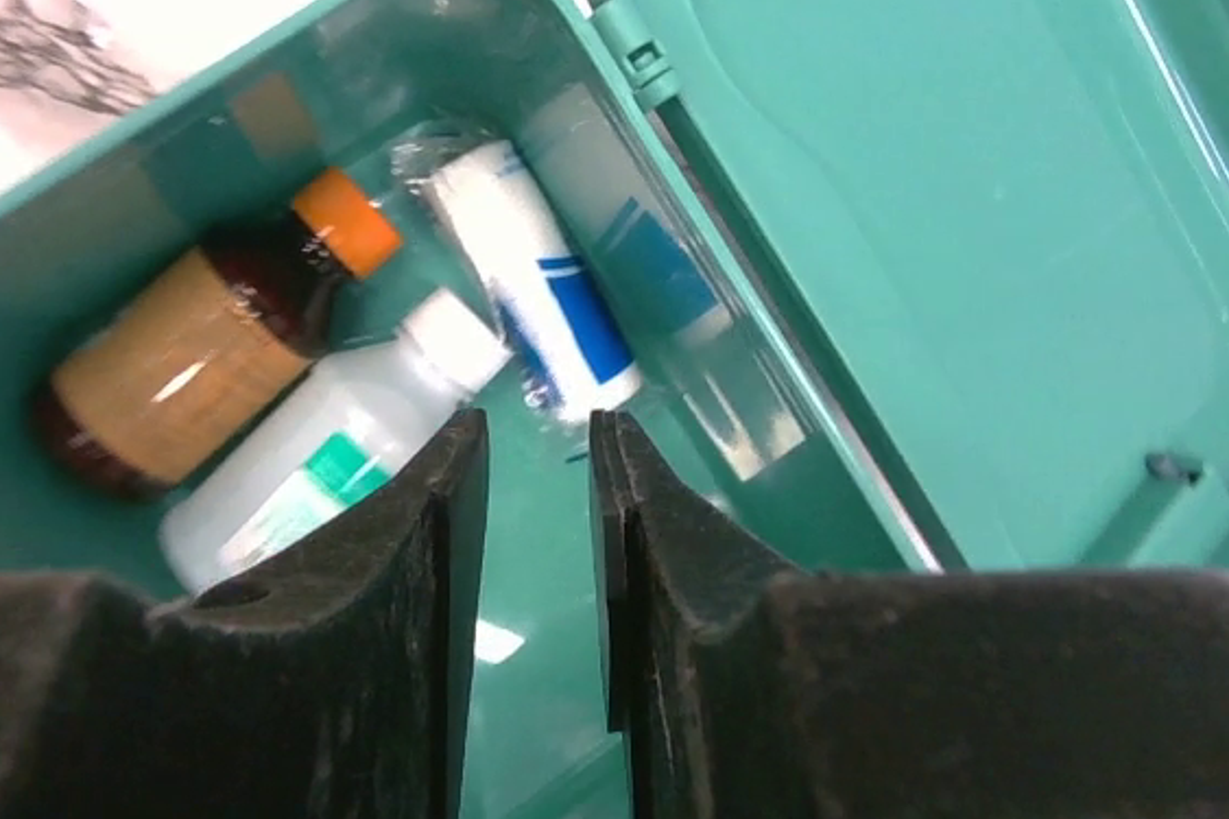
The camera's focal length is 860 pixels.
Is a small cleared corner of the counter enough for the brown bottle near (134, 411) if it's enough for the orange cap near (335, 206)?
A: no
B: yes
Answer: A
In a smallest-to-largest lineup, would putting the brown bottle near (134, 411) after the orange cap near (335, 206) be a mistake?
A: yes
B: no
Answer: B
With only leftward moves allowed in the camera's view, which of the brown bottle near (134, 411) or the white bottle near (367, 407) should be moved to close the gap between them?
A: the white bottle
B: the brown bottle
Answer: A
